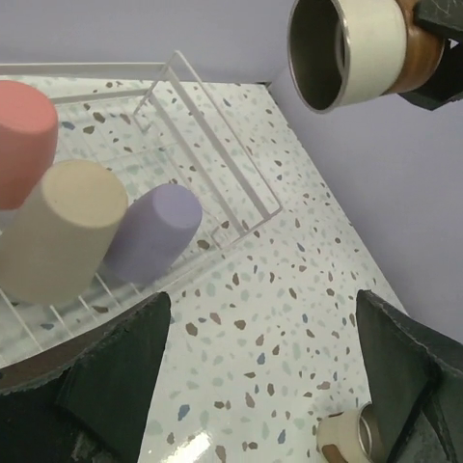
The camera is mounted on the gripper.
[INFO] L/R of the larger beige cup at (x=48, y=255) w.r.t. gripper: Left.
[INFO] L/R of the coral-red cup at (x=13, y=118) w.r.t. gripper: Left.
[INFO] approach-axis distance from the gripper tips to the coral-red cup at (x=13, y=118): 18.1 cm.
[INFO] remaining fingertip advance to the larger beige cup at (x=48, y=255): 9.8 cm.
